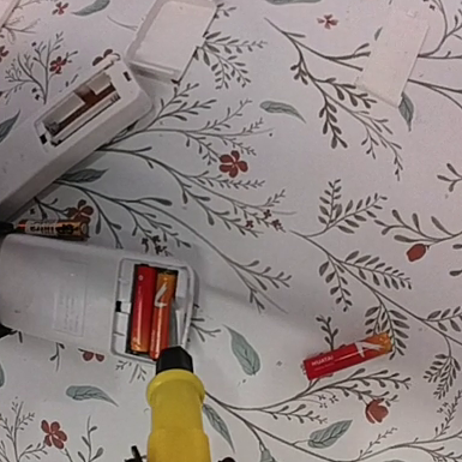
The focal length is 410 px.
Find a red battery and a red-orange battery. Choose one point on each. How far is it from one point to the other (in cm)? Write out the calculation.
Red battery: at (319, 366), depth ≈ 17.7 cm
Red-orange battery: at (145, 274), depth ≈ 19.5 cm
Difference in the image plane ≈ 9.1 cm
Depth difference = 19.5 − 17.7 = 1.8 cm
Total distance = √(difference in the image plane² + depth difference²) = √(9.1² + 1.8²) = 9.3 cm
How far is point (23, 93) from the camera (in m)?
0.243
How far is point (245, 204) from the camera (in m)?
0.200
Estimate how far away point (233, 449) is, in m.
0.195
